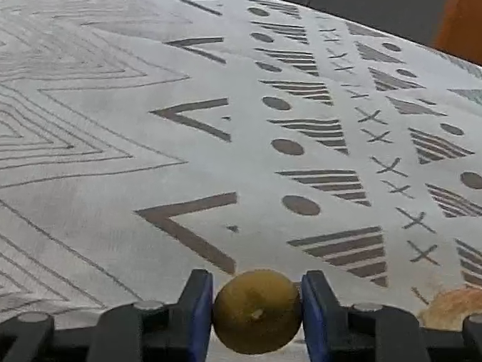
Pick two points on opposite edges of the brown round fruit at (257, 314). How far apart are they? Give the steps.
Physical size ≈ 2.2 cm
Opposite edges: (257, 269), (257, 354)
Size in pixels = 354 - 269 = 85 px
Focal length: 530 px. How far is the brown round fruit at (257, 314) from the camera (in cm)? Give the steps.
Depth = focal length · physical size / size in pixels = 530 · 2.2 / 85 = 13.7 cm
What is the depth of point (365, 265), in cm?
23.7
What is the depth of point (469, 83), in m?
0.464
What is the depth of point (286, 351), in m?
0.192
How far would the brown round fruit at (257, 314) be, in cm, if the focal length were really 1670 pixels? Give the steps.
Depth = focal length · physical size / size in pixels = 1670 · 2.2 / 85 = 43.2 cm
